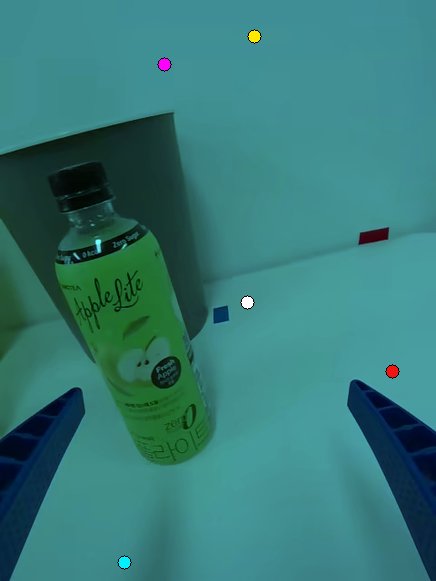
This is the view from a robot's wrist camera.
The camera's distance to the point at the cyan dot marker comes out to 8.0 inches.
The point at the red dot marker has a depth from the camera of 11.3 inches.
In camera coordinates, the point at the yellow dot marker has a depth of 16.1 inches.
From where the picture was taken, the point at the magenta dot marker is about 16.4 inches away.
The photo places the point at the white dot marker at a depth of 17.7 inches.
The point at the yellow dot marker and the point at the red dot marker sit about 15.5 inches from each other.
